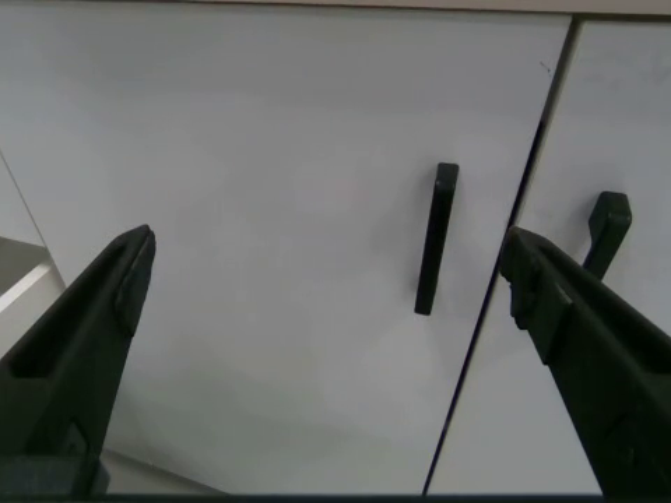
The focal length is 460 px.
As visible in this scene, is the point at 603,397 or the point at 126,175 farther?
the point at 126,175

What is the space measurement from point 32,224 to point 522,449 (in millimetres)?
465

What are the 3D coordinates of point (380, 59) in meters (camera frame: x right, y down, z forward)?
(0.022, -0.097, 0.233)

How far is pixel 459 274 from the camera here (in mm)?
298

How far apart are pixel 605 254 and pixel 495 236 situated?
0.056m

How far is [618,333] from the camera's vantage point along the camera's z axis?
93mm

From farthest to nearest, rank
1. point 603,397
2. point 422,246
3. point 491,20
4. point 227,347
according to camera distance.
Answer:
point 227,347
point 422,246
point 491,20
point 603,397

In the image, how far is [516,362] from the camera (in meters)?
0.322

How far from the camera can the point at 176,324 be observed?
43.2 centimetres

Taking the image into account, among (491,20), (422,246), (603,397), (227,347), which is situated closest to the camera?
(603,397)

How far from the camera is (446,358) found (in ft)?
1.128

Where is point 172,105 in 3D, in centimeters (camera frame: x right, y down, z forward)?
(-10.4, -9.3, 28.3)

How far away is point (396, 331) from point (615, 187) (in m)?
0.169

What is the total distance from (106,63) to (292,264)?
7.12 inches

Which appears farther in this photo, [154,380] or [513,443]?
[154,380]

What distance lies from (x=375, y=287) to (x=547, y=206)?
0.403ft

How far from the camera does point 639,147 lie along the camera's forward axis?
8.88 inches

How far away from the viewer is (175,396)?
0.516 m

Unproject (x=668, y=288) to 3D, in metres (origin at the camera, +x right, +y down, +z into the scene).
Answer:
(0.181, 0.020, 0.264)

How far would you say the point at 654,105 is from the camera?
0.214m

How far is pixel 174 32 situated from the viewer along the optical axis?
252 mm

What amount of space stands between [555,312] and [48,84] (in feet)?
1.110

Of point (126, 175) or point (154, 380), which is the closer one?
point (126, 175)
